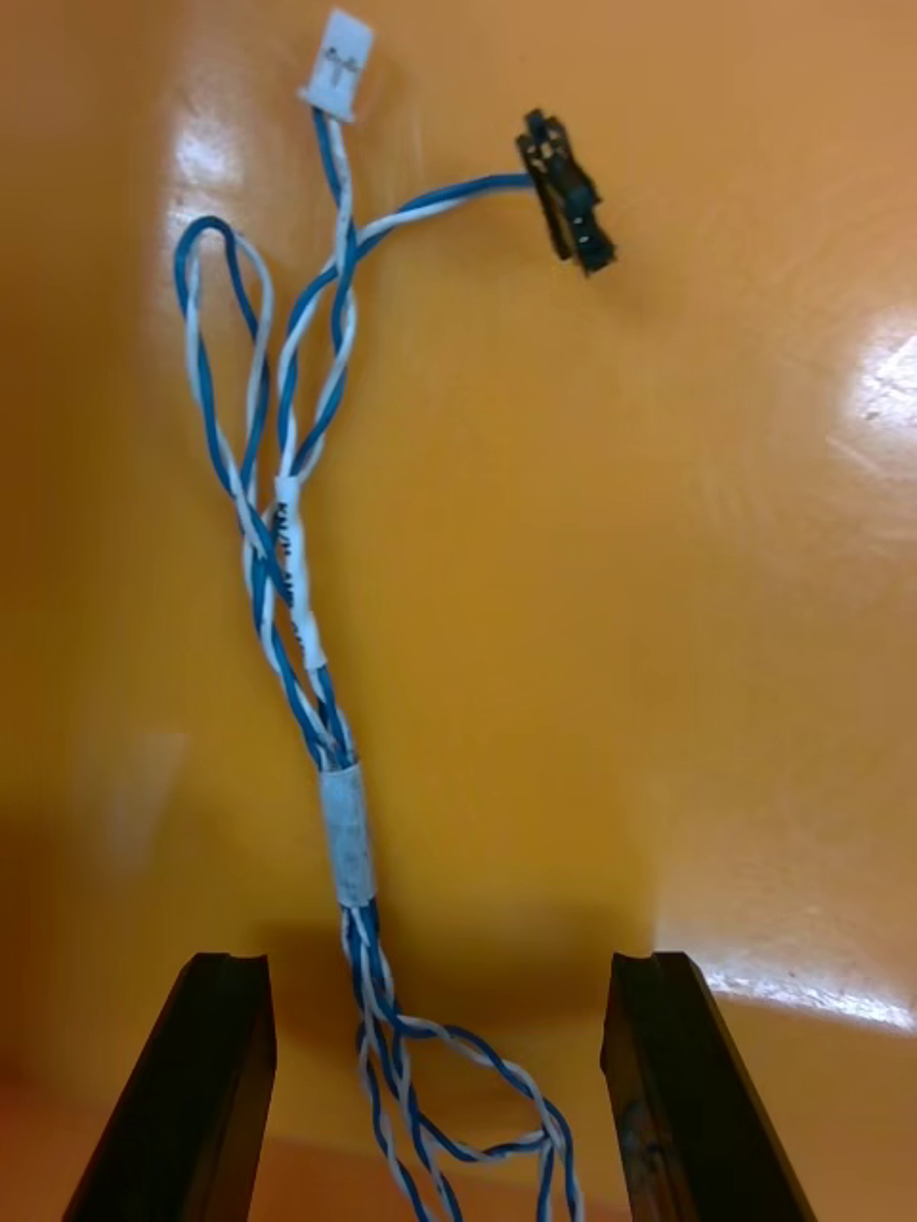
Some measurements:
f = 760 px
What's the real length of the black plug at (566, 188), longest dimension? Roughly is fine.
15 mm

Give me the direct distance from the white plug at (341, 56) to the black plug at (566, 188).
(A) 14 mm (B) 28 mm (C) 7 mm
(B)

